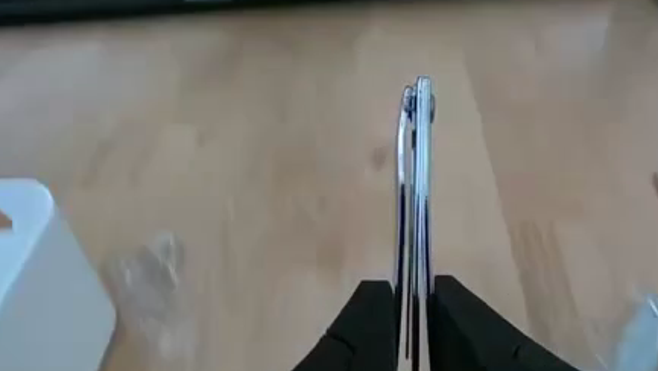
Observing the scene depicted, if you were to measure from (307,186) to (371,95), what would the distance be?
103 mm

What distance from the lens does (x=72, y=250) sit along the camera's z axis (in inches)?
8.68

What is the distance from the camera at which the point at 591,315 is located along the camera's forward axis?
23.1 centimetres

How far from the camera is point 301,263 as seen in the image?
277mm

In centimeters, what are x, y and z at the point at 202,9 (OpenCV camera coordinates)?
(-12.1, -16.9, 49.5)

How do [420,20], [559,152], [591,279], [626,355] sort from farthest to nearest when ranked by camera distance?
[420,20], [559,152], [591,279], [626,355]

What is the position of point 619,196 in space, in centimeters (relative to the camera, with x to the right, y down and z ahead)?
(17.4, 0.7, 28.1)

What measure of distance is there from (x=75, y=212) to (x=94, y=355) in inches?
4.78

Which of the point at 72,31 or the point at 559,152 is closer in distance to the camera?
the point at 559,152

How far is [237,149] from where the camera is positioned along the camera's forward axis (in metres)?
0.353

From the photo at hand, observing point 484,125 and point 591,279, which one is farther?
point 484,125

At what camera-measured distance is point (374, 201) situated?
303 mm

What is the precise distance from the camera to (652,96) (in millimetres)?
340

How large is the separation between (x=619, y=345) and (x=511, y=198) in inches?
4.06

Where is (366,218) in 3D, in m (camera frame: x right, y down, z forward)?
(0.023, 0.020, 0.294)

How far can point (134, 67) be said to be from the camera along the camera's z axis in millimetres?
445

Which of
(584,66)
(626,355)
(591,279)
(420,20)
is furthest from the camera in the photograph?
(420,20)

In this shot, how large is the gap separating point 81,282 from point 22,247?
4.4 centimetres

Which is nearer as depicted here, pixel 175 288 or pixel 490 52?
pixel 175 288

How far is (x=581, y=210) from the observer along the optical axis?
27.7 cm

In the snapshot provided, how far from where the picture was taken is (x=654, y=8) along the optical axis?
42.1cm

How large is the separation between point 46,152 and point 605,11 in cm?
47.4

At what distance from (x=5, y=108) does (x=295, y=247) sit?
29.6 cm
